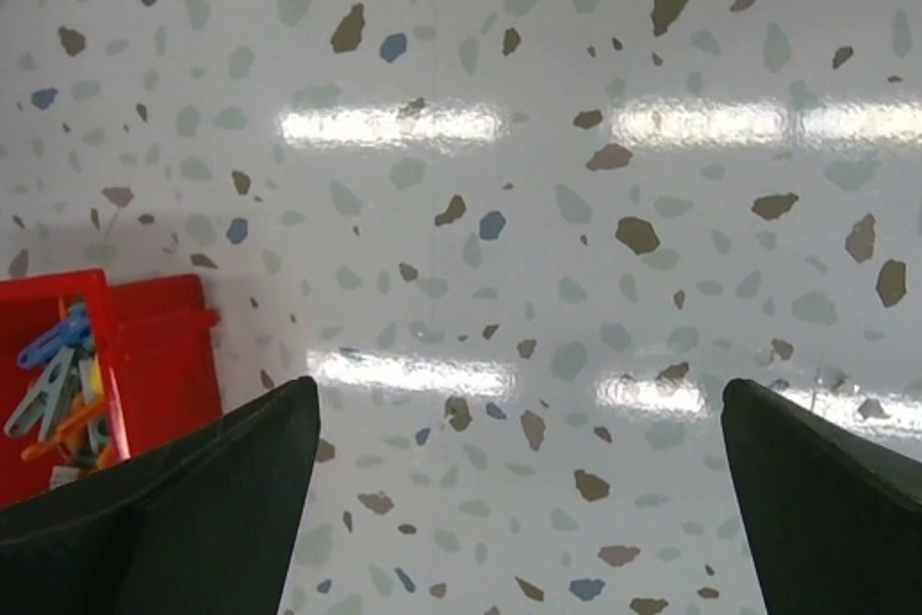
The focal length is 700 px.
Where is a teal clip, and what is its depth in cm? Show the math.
Position in the image: (45, 403)
Edges: (24, 436), (74, 362)
Size in the image = sqrt((74 - 24)**2 + (436 - 362)**2) = 89 px
True size ~ 4.9 cm
Distance = focal length * true size / size in the image = 700 * 4.9 / 89 = 38.5 cm
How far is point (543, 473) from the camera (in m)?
0.36
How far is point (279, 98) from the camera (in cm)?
36.4
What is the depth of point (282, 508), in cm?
12.8
